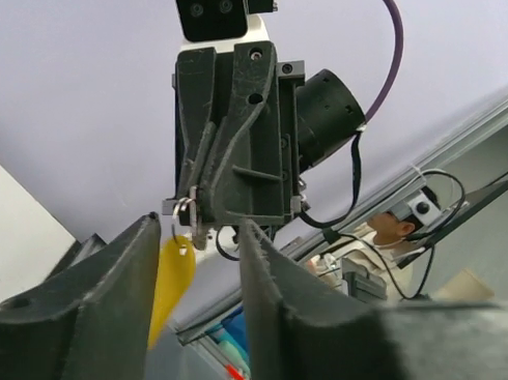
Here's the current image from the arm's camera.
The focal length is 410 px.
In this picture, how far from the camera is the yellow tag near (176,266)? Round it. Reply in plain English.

Looks like 6 inches.

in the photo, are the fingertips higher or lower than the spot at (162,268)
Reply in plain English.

The fingertips are higher in the photo.

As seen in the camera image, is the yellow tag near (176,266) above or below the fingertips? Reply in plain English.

The yellow tag near (176,266) appears below the fingertips in the camera image.

